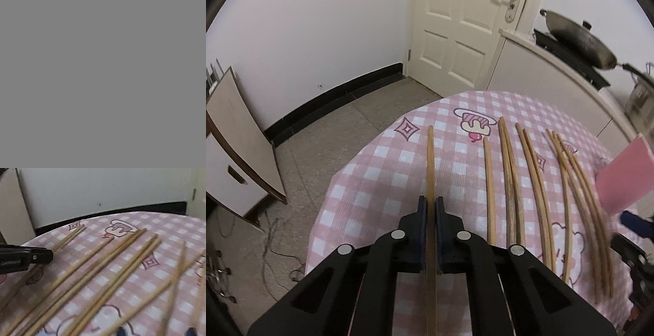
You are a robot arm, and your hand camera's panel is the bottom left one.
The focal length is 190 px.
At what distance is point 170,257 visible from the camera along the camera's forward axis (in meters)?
0.235

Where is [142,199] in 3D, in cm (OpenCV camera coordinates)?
(31.7, -45.5, 160.4)

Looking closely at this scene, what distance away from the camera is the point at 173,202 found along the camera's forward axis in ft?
5.352

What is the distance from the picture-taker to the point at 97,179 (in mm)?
1451

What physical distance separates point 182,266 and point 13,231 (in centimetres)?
112.1

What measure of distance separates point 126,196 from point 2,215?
0.996 m

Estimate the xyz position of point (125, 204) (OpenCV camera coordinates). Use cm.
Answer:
(17.4, -40.7, 161.7)

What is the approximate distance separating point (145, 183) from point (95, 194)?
0.410 metres

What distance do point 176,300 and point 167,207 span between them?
1616mm

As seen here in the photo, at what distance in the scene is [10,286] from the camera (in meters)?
0.243

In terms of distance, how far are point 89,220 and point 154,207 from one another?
143.2cm

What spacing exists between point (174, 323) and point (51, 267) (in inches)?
6.79

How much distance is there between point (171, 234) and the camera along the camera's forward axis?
27.3cm

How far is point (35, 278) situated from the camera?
24.4cm

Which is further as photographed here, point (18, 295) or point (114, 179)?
point (114, 179)

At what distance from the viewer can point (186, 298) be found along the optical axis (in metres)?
0.183

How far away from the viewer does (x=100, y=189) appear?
1505mm

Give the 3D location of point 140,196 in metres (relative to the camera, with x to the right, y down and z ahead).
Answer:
(0.301, -0.482, 1.581)

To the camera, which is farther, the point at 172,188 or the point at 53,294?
the point at 172,188

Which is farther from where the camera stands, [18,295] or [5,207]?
[5,207]

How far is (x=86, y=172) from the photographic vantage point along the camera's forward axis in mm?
1400

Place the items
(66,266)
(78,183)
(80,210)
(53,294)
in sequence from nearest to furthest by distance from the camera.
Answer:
(53,294)
(66,266)
(78,183)
(80,210)

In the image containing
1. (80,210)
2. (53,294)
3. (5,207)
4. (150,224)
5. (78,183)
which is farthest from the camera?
(80,210)
